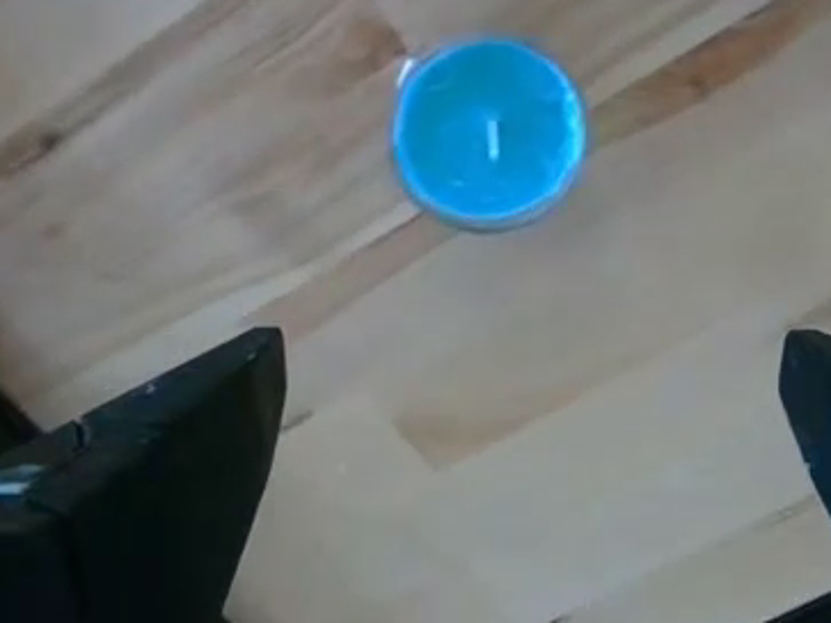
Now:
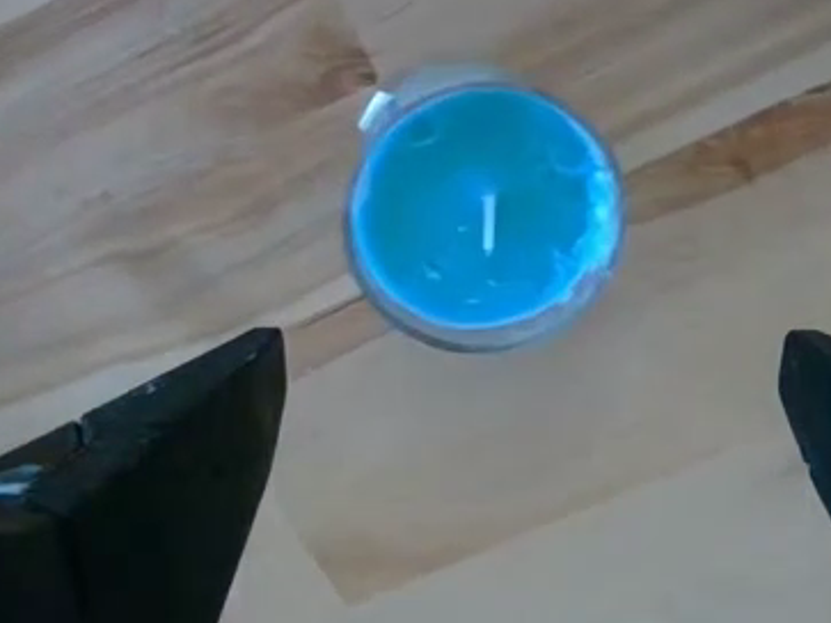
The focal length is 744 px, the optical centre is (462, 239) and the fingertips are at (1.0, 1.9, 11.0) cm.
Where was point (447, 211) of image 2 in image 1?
[463, 137]
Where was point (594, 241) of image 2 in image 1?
[571, 146]
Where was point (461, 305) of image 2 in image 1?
[482, 203]
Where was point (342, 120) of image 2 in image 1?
[384, 84]
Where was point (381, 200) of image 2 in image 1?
[414, 132]
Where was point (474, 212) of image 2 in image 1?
[482, 135]
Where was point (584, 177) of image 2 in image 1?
[559, 100]
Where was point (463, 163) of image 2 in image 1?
[470, 101]
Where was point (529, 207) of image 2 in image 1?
[522, 127]
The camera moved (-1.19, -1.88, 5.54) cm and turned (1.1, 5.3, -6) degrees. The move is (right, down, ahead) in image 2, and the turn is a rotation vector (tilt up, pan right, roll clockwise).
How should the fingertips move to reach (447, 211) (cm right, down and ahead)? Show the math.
Same point in image 1: (463, 137)
Lens distortion: small
With the camera's turn undone = (463, 137) rotated by (-1.1, -5.3, 6) degrees = (404, 148)
Parallax in y = 148 − 211 = -63 px
Pixels from centre = 148 − 239 = -91 px
Depth = (focal length × move down − pixels from centre × move ahead) / parallax = (744 × (-1.88) − (-91) × 5.54) / (-63) = (-1398.72 − (-504.14)) / (-63) = -894.58 / (-63) = 14.2 cm
Right of the camera = (x − centre x) × depth / focal length = (447 − 462) × 14.2 / 744 = -0.3 cm
Down from the camera = (y − centre y) × depth / focal length = (211 − 239) × 14.2 / 744 = -0.5 cm
From the fingertips = (right, down, depth) − fingertips = (-0.3, -0.5, 14.2) − (1.0, 1.9, 11.0) = (-1.3, -2.4, 3.2) cm
Between the fingers? no
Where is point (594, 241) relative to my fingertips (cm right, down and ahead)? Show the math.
Same point in image 1: (571, 146)
Lens distortion: small
With the camera's turn undone = (571, 146) rotated by (-1.1, -5.3, 6) degrees = (510, 169)
Parallax in x = 510 − 594 = -84 px
Pixels from centre = 510 − 462 = 48 px
Depth = (focal length × move right − pixels from centre × move ahead) / parallax = (744 × (-1.19) − 48 × 5.54) / (-84) = (-885.36 − 265.92) / (-84) = -1151.28 / (-84) = 13.7 cm
Right of the camera = (x − centre x) × depth / focal length = (594 − 462) × 13.7 / 744 = 2.4 cm
Down from the camera = (y − centre y) × depth / focal length = (241 − 239) × 13.7 / 744 = 0.0 cm
From the fingertips = (right, down, depth) − fingertips = (2.4, 0.0, 13.7) − (1.0, 1.9, 11.0) = (1.4, -1.9, 2.7) cm
Between the fingers? no
